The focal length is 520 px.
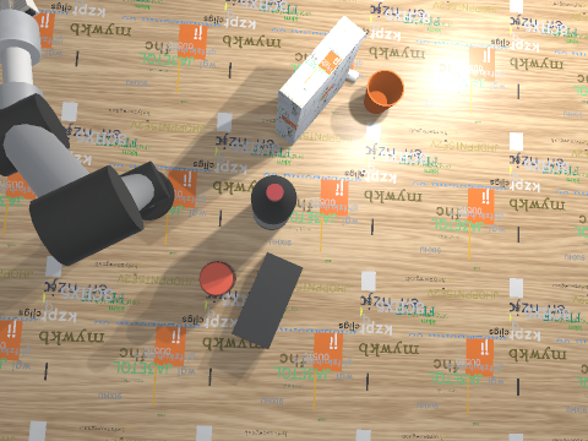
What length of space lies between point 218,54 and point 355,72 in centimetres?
33.3

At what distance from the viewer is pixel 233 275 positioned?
111.0 centimetres

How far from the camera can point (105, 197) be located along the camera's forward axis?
0.589m

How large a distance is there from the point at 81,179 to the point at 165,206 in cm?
56.1

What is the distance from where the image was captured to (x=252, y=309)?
111.5cm

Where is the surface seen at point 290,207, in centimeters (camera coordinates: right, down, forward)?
(-0.6, -2.4, 97.3)

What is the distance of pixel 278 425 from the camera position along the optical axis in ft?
3.847

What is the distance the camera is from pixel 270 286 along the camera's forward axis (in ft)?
3.679

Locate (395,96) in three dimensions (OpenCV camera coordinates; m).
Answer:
(0.236, -0.291, 1.204)

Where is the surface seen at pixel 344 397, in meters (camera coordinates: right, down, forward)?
(0.116, 0.404, 1.187)

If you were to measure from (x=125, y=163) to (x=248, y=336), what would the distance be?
48.9 cm

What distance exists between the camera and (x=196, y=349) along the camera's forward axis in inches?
46.34

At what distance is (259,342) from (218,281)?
158mm

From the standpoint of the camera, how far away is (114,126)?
3.979ft

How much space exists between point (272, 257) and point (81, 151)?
512 mm

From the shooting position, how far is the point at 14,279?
1167 mm

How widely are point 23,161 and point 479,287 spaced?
3.267ft

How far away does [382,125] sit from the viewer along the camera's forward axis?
125.3cm
